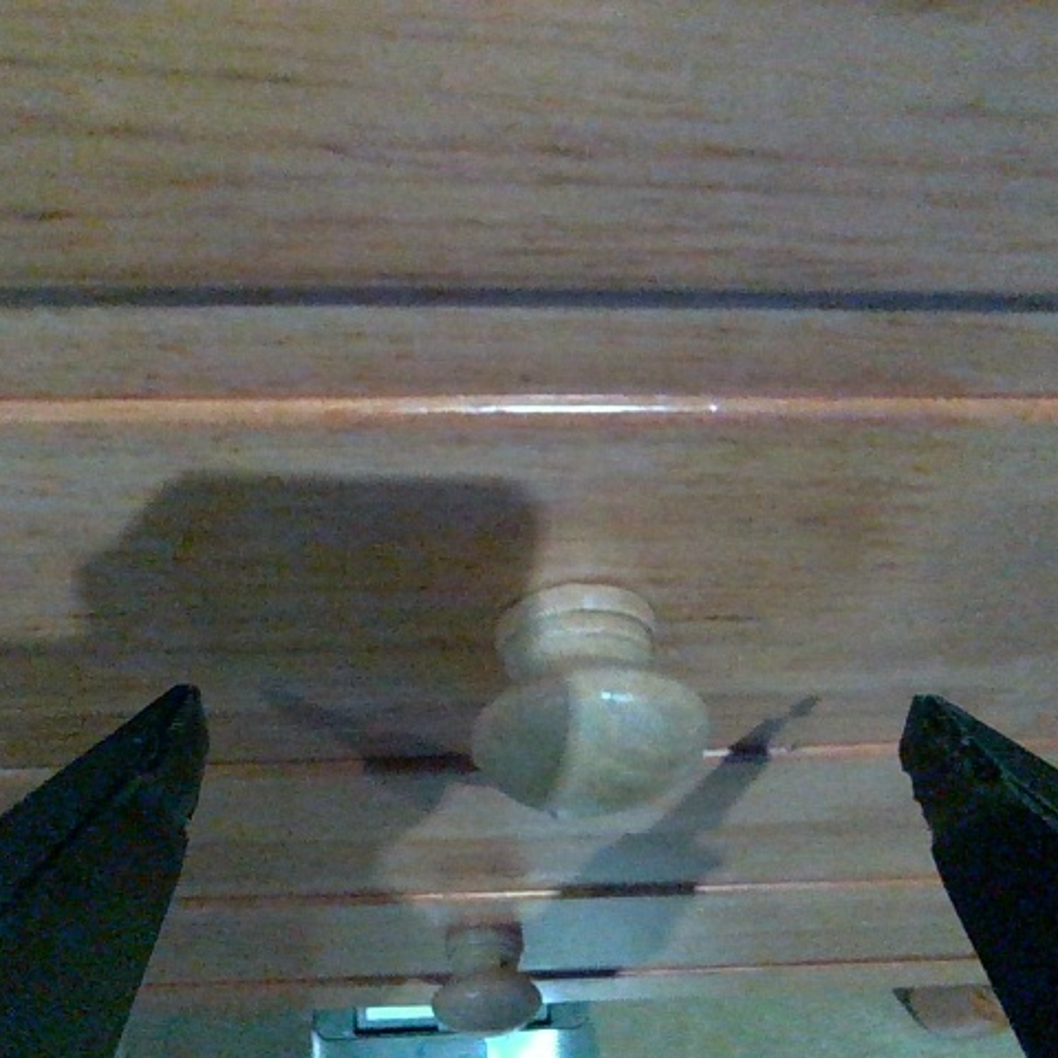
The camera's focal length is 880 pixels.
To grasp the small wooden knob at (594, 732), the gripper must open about 2.0 cm.
